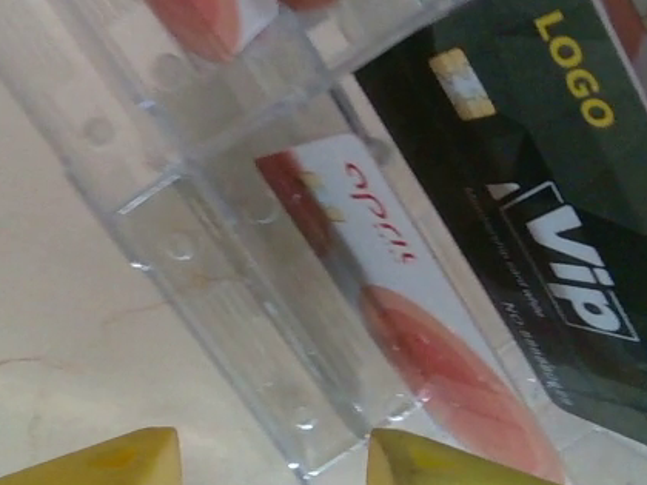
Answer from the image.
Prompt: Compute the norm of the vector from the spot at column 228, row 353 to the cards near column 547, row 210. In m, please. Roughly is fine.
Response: 0.10 m

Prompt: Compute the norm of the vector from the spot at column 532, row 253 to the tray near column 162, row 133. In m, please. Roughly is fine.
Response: 0.10 m

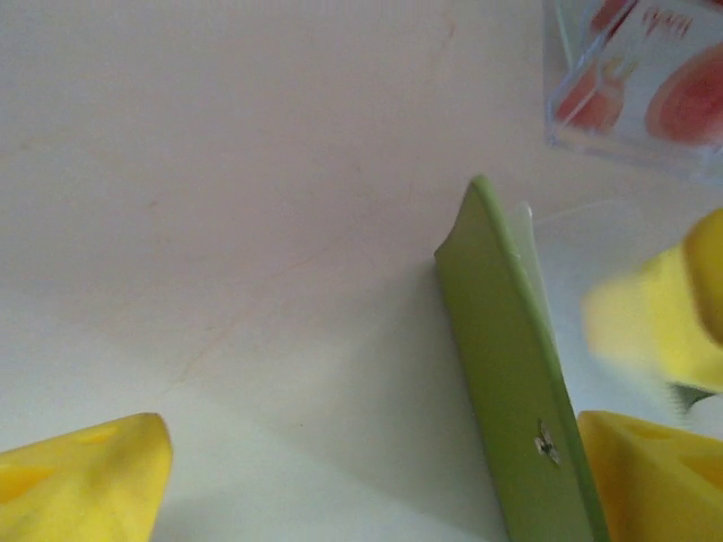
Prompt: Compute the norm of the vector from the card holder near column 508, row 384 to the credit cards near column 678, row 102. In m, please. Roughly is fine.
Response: 0.15 m

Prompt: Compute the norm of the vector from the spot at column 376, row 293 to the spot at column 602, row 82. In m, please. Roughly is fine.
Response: 0.12 m

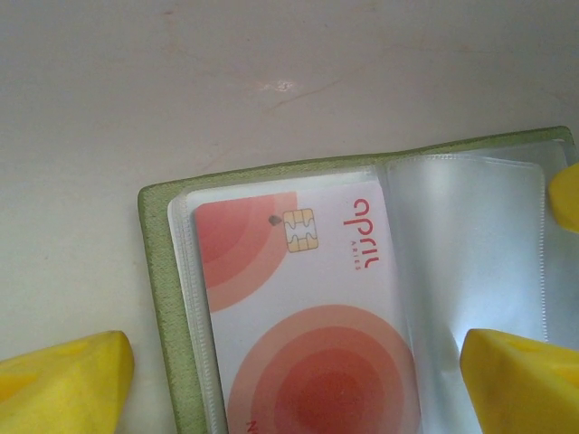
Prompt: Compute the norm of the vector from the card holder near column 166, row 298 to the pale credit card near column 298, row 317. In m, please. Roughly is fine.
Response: 0.04 m

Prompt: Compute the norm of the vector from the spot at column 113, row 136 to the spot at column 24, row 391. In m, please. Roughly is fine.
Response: 0.07 m

